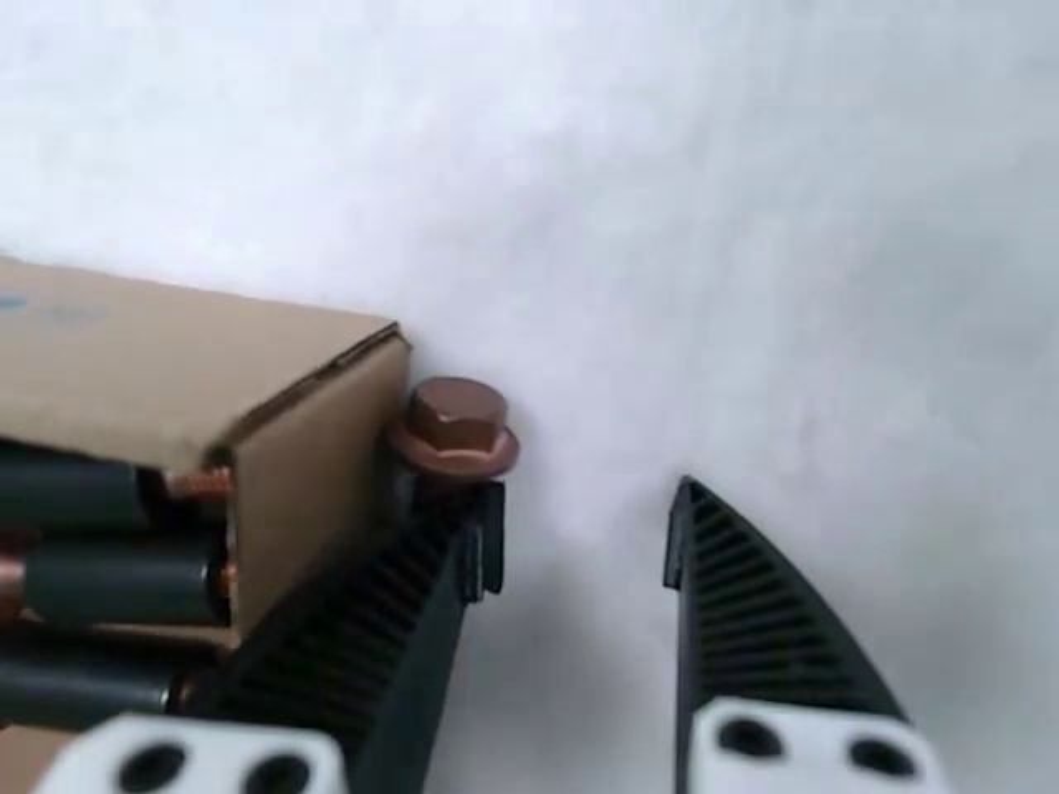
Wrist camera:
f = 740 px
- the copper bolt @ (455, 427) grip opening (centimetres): 2.0
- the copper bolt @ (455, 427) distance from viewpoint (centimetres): 11.4
